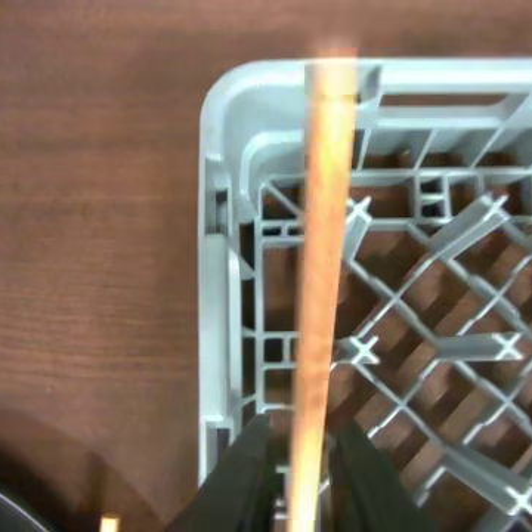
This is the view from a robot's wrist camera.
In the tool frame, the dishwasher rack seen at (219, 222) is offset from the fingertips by 3.2 cm to the left, 0.9 cm up and 10.4 cm forward.
